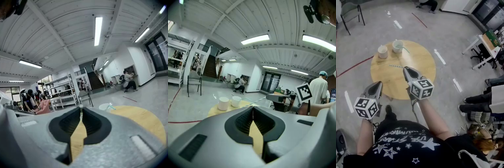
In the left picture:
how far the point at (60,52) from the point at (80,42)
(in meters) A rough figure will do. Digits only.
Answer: 1.2
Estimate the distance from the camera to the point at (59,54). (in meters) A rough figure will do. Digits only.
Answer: 2.4
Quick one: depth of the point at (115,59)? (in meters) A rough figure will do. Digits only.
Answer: 3.8
